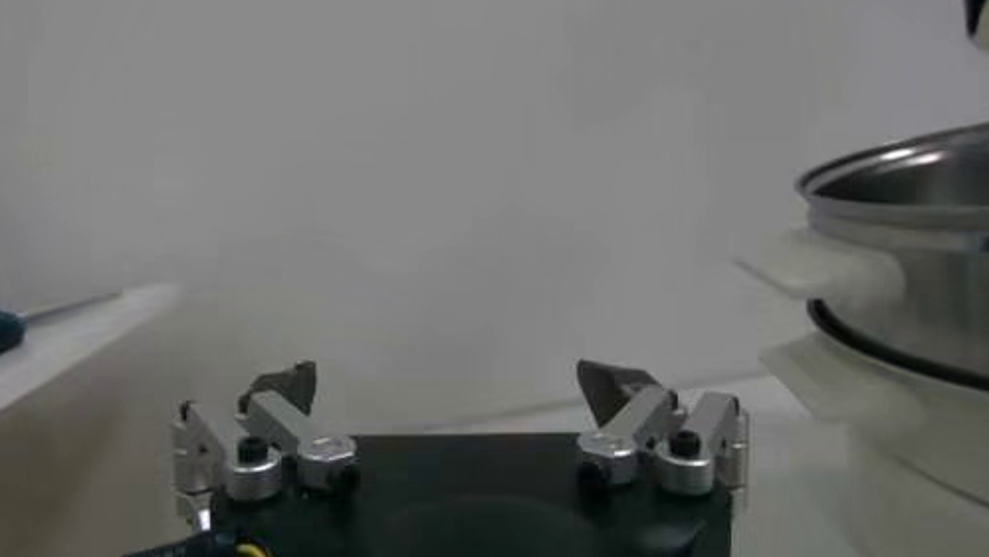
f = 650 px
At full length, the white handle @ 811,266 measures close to 3 inches.
